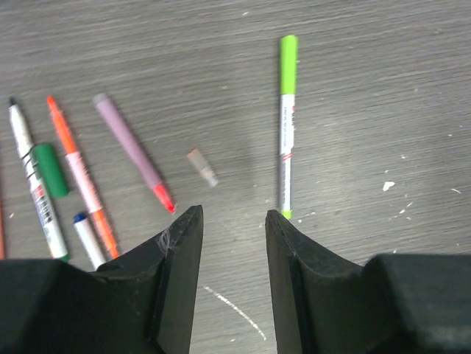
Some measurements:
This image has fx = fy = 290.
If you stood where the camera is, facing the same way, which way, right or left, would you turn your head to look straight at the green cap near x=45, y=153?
left
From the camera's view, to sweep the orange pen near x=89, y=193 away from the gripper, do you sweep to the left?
yes
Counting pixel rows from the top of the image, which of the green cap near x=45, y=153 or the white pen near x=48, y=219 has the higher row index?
the white pen
